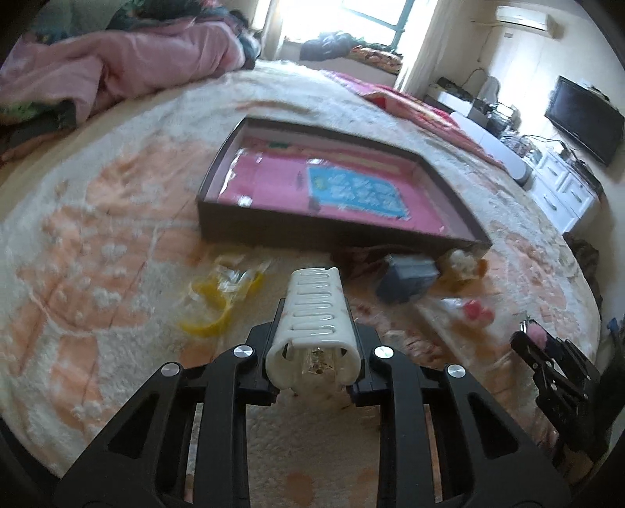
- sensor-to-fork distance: Fork not found
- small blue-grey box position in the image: (408, 279)
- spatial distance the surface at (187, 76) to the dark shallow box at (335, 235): 28 in
